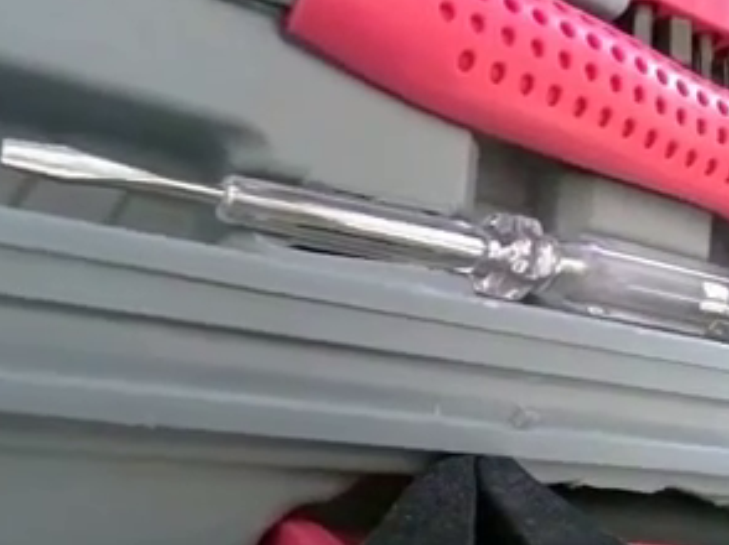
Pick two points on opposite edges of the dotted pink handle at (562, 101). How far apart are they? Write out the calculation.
Actual size ≈ 2.0 cm
Opposite edges: (540, 152), (598, 20)
Apparent size = √((598 - 540)² + (152 - 20)²) = 144 px
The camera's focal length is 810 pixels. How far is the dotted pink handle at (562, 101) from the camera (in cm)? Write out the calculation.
Distance from the camera = focal length × actual size / apparent size = 810 × 2.0 / 144 = 11.2 cm
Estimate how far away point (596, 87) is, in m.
0.113
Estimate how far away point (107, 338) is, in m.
0.091
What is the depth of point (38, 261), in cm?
8.8
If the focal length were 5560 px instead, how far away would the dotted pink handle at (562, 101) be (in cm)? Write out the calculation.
Distance from the camera = focal length × actual size / apparent size = 5560 × 2.0 / 144 = 77.2 cm
